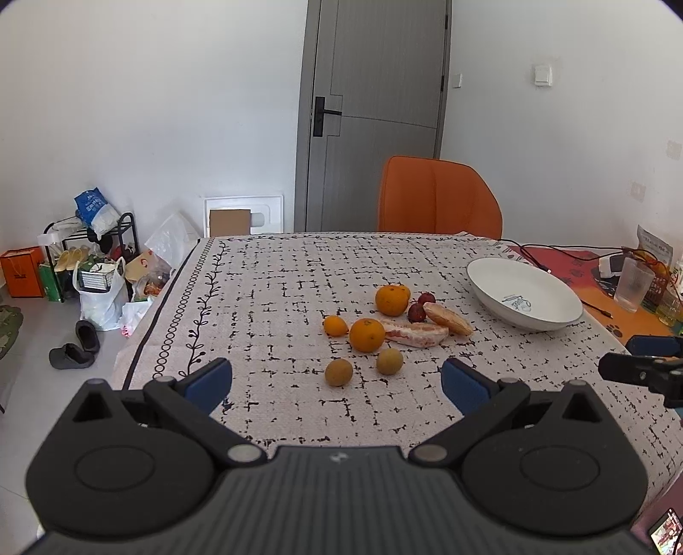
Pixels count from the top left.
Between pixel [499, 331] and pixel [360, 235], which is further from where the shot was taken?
The farther one is pixel [360, 235].
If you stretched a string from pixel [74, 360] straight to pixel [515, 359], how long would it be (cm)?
About 167.7 cm, straight-line.
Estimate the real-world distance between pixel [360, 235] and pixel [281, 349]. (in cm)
I'd say 39.8 cm.
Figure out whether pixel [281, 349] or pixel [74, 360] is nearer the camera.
Pixel [281, 349].
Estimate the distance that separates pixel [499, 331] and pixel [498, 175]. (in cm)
Best guess: 123.8 cm.
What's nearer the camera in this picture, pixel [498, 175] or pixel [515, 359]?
Pixel [515, 359] sits closer.
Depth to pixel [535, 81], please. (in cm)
Roughly 93.7 cm from the viewpoint.
